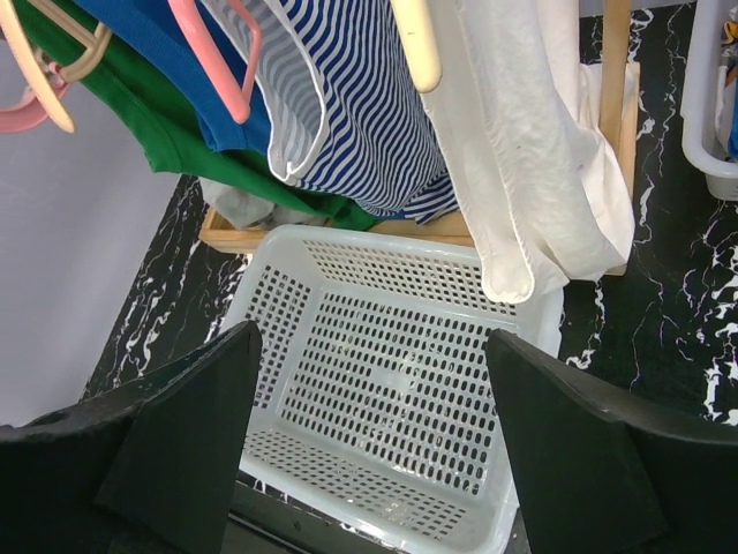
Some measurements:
Turning the image 90 degrees counterclockwise, in which half would the plain blue garment at (144, 23) land, top or bottom?
A. bottom
B. top
Answer:
A.
Suppose the image were accidentally flipped left-to-right. On which side of centre would the plain blue garment at (144, 23) then be, left or right?
A. right
B. left
Answer:
A.
